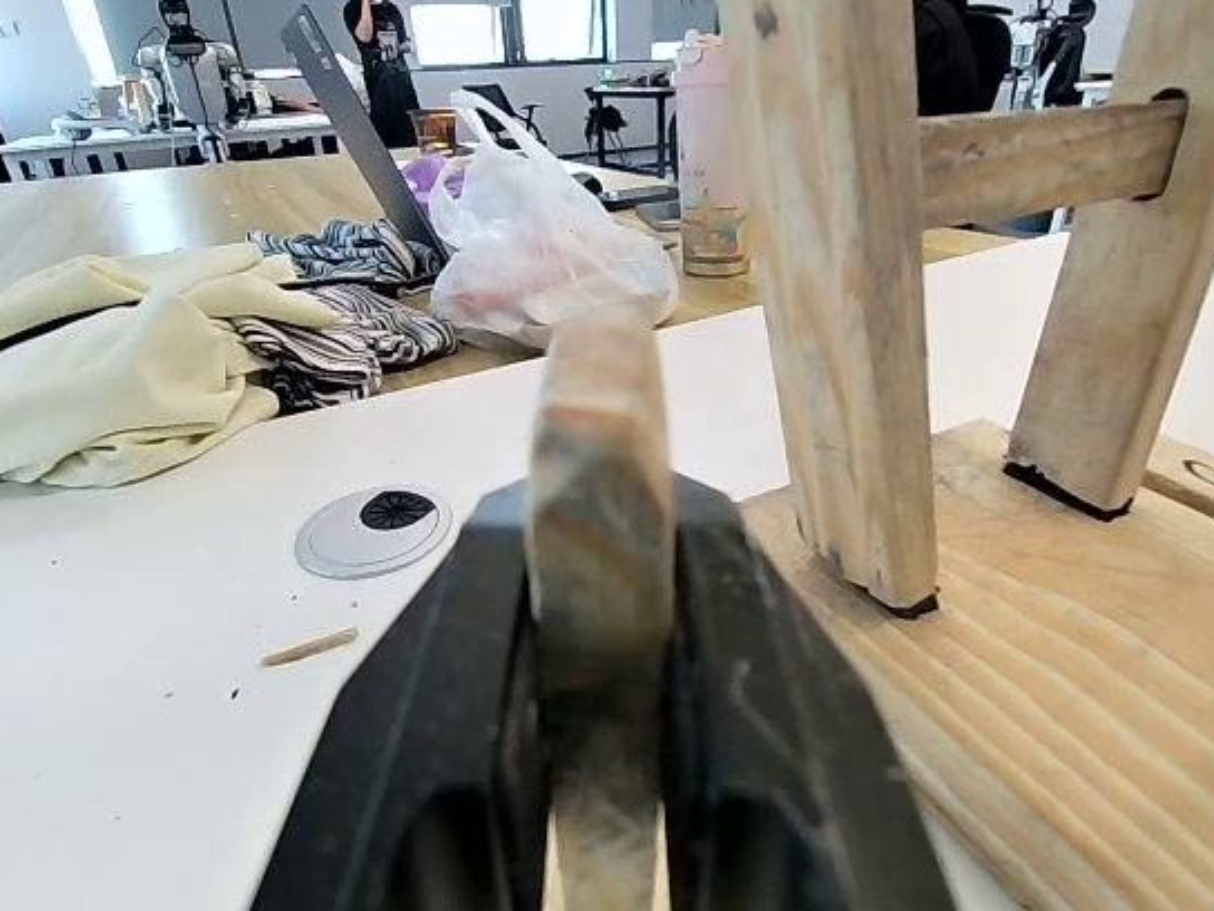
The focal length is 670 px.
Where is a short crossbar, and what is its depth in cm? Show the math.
Position in the image: (603, 490)
Endpoints: (532, 609), (672, 609)
Apparent span = 672 - 532 = 140 px
Physical span ~ 1.3 cm
Depth = focal length * physical span / apparent span = 670 * 1.3 / 140 = 6.2 cm
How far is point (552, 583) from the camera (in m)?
0.062
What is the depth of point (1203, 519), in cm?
18.6
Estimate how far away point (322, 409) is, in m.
0.270
